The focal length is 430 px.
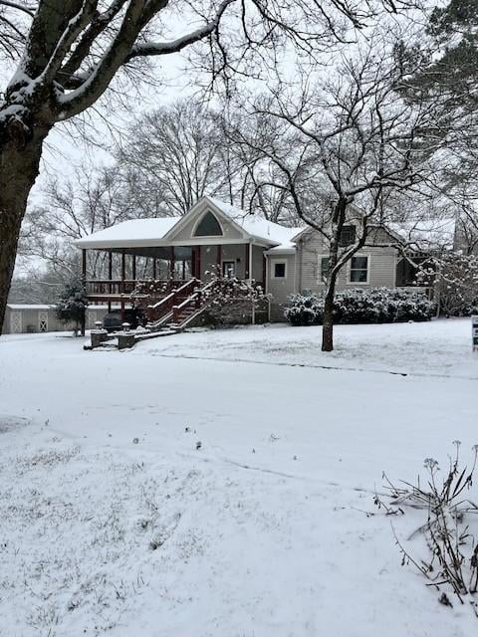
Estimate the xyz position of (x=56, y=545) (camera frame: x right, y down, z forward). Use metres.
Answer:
(-1.29, 1.61, 3.04)

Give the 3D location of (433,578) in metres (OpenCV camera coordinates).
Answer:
(1.09, 1.46, 2.41)

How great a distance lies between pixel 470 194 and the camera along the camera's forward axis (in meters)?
9.37

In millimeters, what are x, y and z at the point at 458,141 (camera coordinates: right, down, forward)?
(4402, -3543, 8633)

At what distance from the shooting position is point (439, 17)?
25.6 ft

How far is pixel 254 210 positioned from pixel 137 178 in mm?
9727

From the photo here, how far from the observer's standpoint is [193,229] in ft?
66.3

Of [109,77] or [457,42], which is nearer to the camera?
[109,77]

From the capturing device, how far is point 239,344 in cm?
1287

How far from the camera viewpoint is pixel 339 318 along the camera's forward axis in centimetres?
1836

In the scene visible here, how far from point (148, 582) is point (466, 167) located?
10014 mm

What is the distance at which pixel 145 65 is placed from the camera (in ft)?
26.5

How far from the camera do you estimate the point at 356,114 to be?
9.58 m

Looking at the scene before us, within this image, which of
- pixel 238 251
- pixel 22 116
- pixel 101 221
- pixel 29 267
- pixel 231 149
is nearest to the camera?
pixel 22 116

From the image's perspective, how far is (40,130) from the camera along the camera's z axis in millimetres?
4555

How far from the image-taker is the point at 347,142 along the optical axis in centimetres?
1075

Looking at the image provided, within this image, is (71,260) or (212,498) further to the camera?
(71,260)

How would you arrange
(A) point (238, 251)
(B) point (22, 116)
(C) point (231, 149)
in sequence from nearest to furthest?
(B) point (22, 116) → (C) point (231, 149) → (A) point (238, 251)

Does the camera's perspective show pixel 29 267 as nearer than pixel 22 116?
No

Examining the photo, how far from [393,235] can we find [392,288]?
7890 millimetres

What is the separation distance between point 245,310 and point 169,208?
18127mm

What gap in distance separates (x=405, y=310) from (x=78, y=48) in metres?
15.8

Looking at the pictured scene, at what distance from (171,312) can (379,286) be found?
30.8ft
